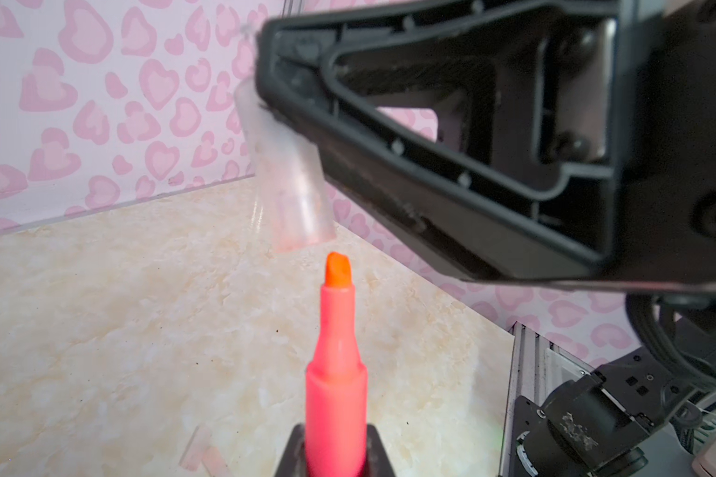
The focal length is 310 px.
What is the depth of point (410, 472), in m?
0.365
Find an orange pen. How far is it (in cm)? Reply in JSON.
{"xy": [336, 370], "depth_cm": 6.9}
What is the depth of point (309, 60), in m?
0.064
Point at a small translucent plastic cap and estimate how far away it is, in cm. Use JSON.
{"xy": [283, 152], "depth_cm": 6.8}
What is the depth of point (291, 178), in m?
0.069
